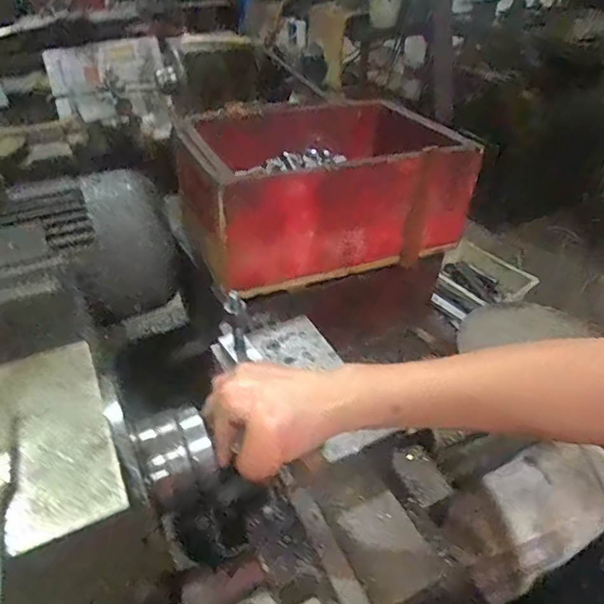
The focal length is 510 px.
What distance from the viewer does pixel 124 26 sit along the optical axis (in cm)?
250.4

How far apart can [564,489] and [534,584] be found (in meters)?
0.113

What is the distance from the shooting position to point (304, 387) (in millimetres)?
368

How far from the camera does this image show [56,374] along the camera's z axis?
0.370 m

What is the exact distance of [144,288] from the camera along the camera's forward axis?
2.112 ft

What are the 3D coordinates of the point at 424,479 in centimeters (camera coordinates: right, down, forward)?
(11.6, 16.8, 47.9)

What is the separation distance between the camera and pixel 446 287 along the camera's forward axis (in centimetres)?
91.5

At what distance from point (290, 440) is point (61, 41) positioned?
274.2 centimetres

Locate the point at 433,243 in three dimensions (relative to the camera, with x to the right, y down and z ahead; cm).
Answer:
(18.9, -8.3, 72.2)

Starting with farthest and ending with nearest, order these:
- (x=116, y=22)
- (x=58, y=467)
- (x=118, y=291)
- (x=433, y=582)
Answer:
1. (x=116, y=22)
2. (x=118, y=291)
3. (x=433, y=582)
4. (x=58, y=467)

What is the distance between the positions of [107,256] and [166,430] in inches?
12.35

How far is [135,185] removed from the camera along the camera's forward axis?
0.641m

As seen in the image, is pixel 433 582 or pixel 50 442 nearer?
pixel 50 442

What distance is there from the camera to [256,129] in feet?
2.606

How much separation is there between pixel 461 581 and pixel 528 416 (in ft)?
0.516

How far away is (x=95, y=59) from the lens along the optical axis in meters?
2.528

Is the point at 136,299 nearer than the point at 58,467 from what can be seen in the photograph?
No

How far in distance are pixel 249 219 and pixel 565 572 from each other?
0.537 meters

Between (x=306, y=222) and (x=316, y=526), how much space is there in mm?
332

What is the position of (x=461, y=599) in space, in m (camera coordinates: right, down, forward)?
(0.122, 0.227, 0.386)

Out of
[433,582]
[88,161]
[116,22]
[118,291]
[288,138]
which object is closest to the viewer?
[433,582]

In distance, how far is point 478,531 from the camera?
1.829 feet

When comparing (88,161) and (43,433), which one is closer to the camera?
(43,433)
